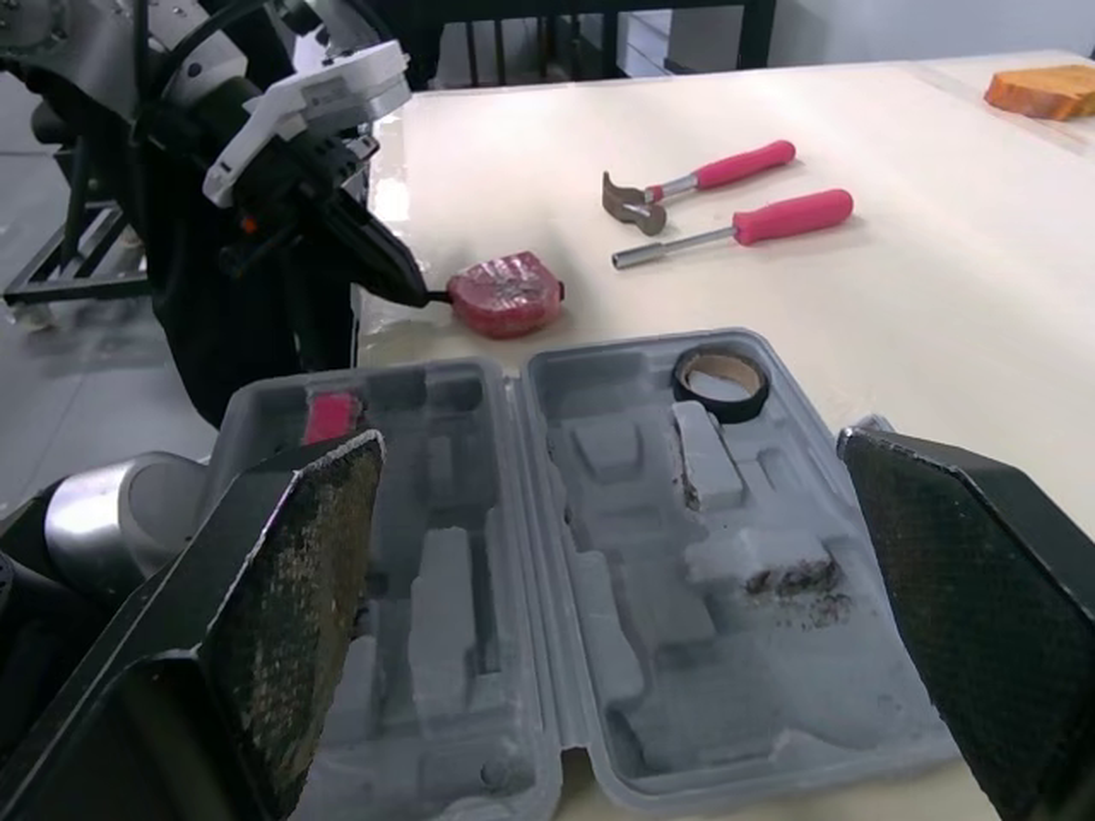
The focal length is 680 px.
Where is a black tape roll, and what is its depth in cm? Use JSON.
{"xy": [721, 363], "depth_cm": 32.1}
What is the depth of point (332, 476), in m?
0.08
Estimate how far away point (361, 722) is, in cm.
20.3
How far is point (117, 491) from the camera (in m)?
0.31
